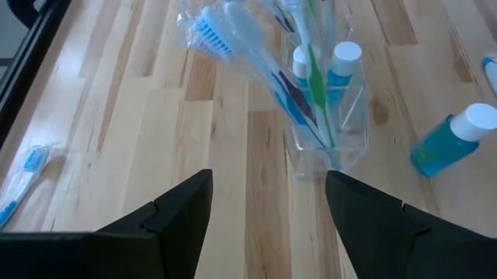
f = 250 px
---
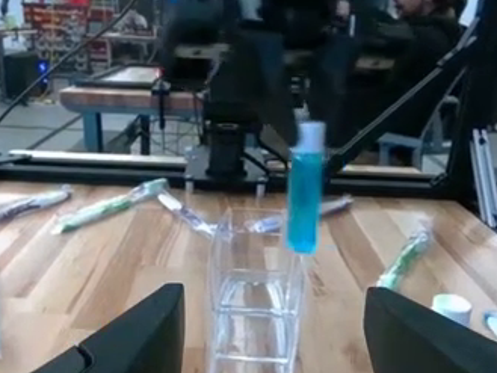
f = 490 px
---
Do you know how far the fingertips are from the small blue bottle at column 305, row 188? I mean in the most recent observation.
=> I'd put it at 0.235m.
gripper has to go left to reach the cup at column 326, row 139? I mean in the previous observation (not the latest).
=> no
